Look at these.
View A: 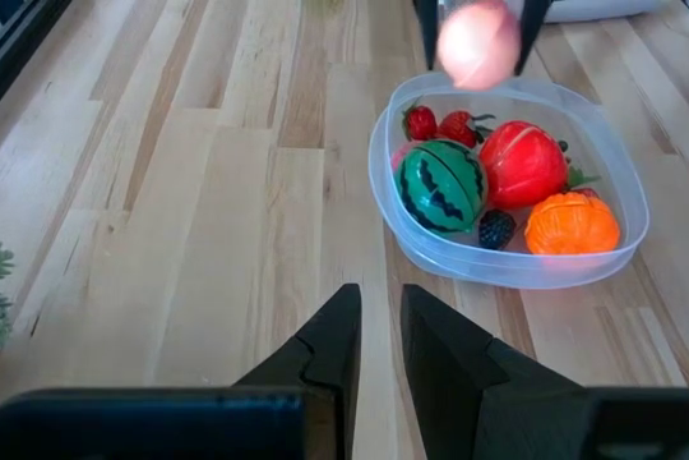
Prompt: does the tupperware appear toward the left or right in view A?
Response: right

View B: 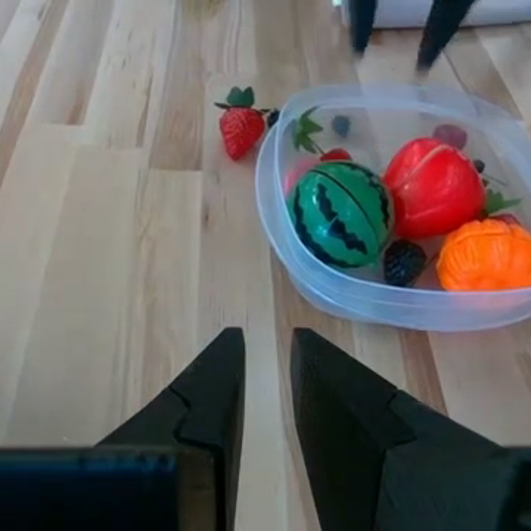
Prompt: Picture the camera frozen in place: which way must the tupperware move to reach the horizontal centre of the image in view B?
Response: left

